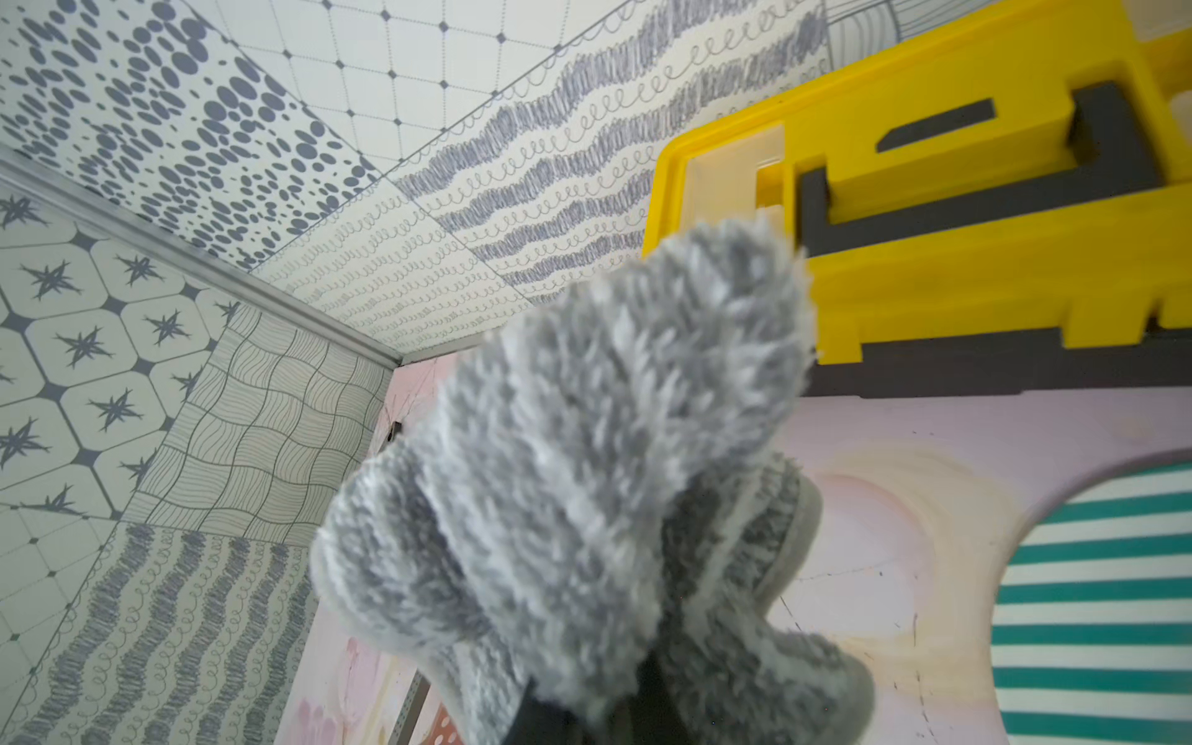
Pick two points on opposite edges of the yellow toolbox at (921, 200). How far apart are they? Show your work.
Actual size ~ 16.5 cm
Endpoints: (911, 40), (931, 338)
Size in the image = sqrt((931 - 911)**2 + (338 - 40)**2) = 299 px
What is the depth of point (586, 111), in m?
0.359
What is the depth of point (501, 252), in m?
0.535
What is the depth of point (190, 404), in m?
0.598
